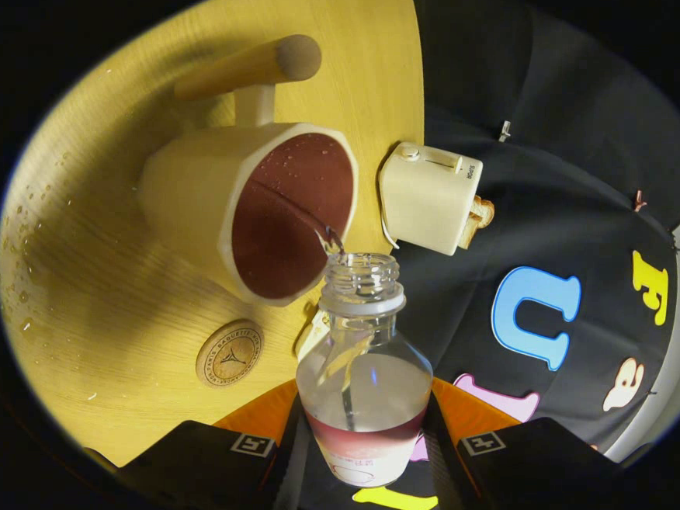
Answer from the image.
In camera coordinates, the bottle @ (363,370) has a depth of eighty-eight millimetres.
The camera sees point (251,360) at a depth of two hundred fifty millimetres.
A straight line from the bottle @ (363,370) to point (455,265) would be six hundred thirty-one millimetres long.
